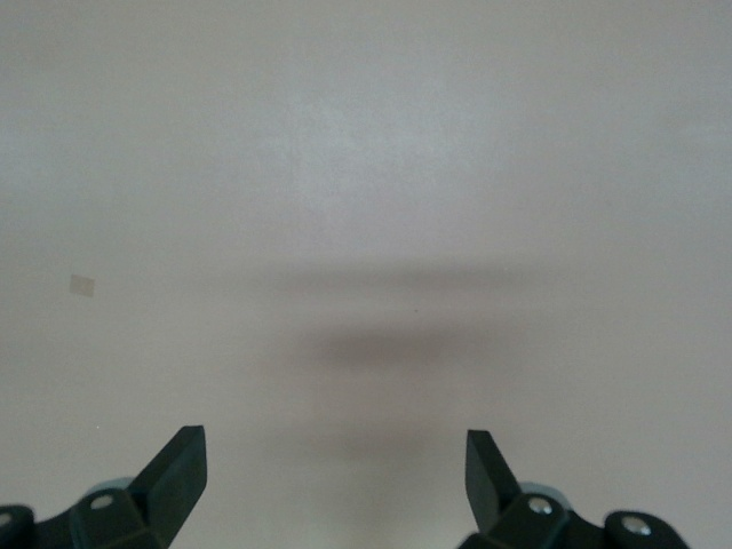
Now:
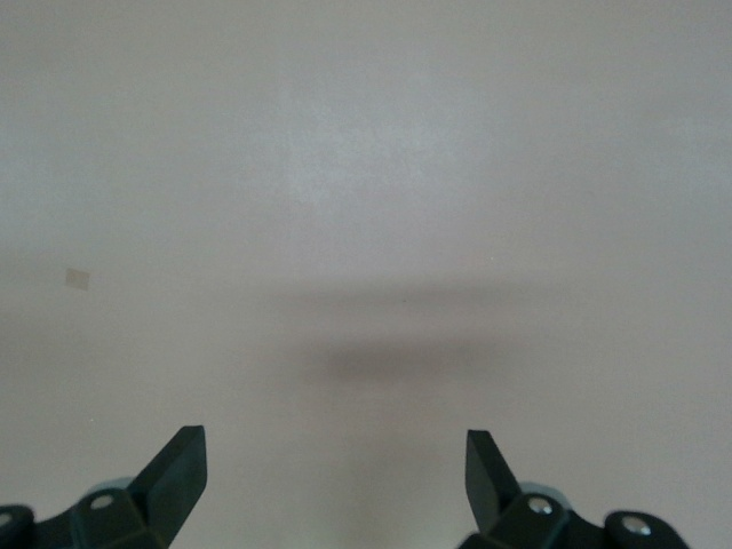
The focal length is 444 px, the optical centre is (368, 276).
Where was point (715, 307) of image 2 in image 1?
[731, 319]
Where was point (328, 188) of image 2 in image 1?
[339, 195]
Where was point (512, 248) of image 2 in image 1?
[527, 259]
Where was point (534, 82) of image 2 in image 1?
[553, 89]
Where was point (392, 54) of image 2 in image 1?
[407, 58]
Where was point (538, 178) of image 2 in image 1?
[554, 188]
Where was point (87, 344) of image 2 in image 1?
[92, 351]
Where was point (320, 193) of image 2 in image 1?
[331, 201]
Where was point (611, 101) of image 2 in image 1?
[631, 108]
